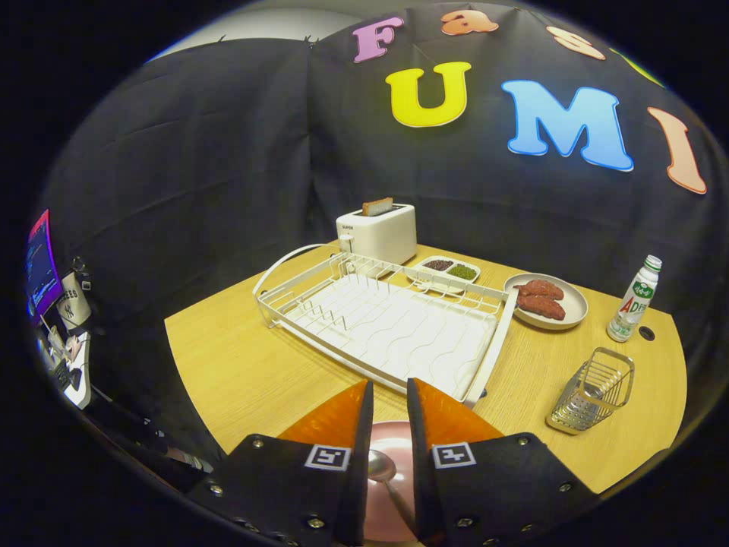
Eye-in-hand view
[request] Now find how far pixel x=298, y=396 is from pixel x=437, y=254. (in millimeters)
[reply] 584 millimeters
[request] Is it pixel x=299, y=406 or pixel x=342, y=428 that's farther from the camera?
[reply] pixel x=299, y=406
[request] Pixel x=437, y=254 — depth in millimeters?
[reply] 719 millimeters
[request] farther from camera: pixel x=548, y=178 than pixel x=261, y=184? (Y/N)
[reply] N
[request] Say the depth of pixel x=523, y=371. (in millimeters)
[reply] 288 millimeters
[request] how far away is pixel x=298, y=396 from the camera in this shot
(in millimeters)
[reply] 303 millimeters
[request] What's the straight distance from pixel x=342, y=428 over to pixel x=261, y=184 in millimeters?
[reply] 937 millimeters
